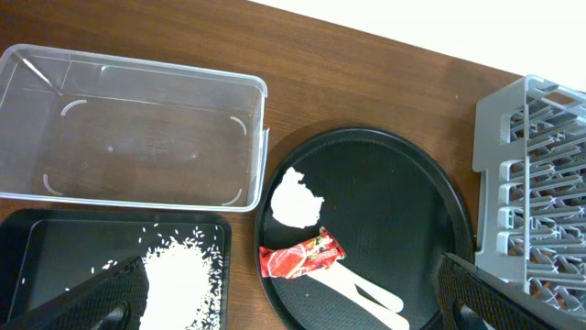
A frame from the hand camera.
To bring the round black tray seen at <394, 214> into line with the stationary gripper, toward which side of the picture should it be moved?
Left.
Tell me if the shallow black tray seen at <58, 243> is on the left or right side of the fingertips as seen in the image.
Left.
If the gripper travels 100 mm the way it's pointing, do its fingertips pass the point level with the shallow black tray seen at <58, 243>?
No.
